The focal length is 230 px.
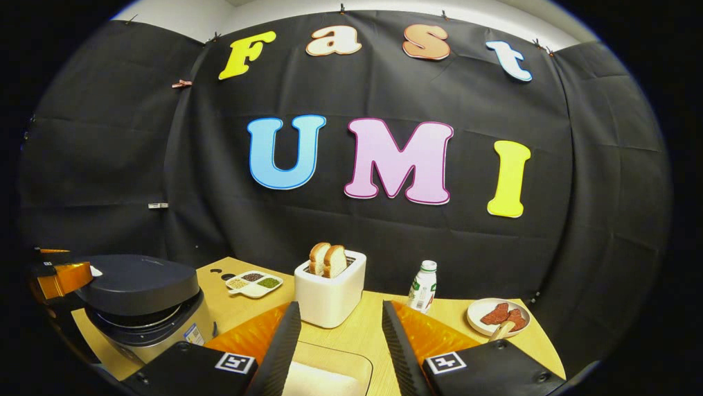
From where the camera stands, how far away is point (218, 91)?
2.639 ft

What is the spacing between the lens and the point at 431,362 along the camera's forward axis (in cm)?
6.1

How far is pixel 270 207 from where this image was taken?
2.600ft

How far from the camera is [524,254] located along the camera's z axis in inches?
24.92

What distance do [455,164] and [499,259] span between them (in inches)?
16.87

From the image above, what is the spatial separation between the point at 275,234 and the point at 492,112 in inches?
37.85

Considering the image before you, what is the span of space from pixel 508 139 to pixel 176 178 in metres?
1.358

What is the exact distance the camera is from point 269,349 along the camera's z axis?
3.02 inches

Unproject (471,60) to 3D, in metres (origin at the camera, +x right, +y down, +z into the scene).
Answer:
(0.484, -0.624, 0.629)

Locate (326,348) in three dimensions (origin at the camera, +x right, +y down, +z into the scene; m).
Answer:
(-0.051, 0.372, 0.379)

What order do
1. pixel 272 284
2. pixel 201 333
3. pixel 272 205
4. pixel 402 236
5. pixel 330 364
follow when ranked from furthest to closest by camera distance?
pixel 272 205
pixel 402 236
pixel 272 284
pixel 330 364
pixel 201 333

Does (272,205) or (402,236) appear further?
(272,205)

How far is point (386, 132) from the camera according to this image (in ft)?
2.296

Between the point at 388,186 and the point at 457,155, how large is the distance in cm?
26.2

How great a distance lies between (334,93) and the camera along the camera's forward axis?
73.2 cm

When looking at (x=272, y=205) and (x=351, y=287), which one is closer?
(x=351, y=287)

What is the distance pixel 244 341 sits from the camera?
80 millimetres

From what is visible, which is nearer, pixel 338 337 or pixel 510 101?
pixel 338 337

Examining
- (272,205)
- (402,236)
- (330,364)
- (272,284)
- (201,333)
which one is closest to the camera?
(201,333)

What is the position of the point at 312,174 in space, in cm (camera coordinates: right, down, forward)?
(-13.6, -9.3, 75.7)

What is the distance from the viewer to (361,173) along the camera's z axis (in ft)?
2.370

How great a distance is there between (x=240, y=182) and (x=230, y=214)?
0.153m

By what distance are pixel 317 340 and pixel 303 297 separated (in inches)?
4.90
